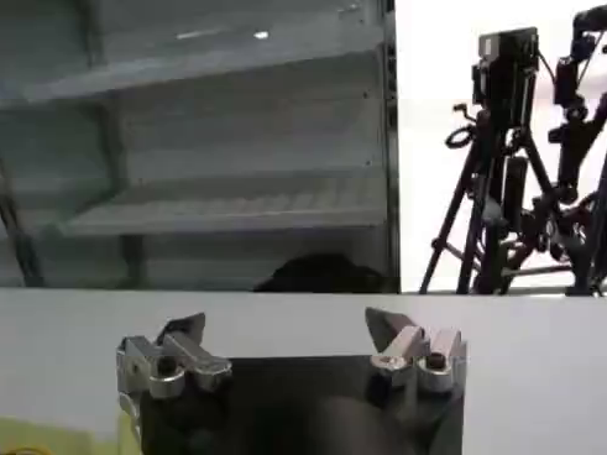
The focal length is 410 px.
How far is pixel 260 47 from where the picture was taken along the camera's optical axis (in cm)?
85.0

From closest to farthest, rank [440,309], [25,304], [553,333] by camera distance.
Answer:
[553,333] → [440,309] → [25,304]

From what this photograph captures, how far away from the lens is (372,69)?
116.6 cm

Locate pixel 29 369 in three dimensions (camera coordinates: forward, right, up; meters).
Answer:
(0.399, -0.283, -0.146)

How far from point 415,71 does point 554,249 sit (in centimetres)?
59.8

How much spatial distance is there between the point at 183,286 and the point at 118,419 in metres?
1.204

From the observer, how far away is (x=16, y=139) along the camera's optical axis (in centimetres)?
101.3

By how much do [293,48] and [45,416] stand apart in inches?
30.41

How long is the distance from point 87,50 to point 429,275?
1319mm

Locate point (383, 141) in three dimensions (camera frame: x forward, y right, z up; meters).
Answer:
(1.226, 0.234, 0.252)

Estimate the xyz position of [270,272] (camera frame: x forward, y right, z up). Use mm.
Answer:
(1407, -117, -155)

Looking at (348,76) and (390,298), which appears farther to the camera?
(348,76)

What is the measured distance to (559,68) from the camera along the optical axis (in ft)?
2.923

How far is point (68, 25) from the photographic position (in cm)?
119.7

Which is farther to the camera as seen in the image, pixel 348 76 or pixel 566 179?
pixel 348 76

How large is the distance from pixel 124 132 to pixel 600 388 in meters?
1.414

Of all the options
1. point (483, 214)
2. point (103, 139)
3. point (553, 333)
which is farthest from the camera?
point (103, 139)

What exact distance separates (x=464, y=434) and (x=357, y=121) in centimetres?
103.8

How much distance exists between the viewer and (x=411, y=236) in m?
1.319

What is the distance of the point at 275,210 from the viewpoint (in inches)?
39.42

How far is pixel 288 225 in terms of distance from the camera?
973mm

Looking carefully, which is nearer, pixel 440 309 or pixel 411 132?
pixel 440 309

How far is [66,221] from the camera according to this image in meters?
1.134
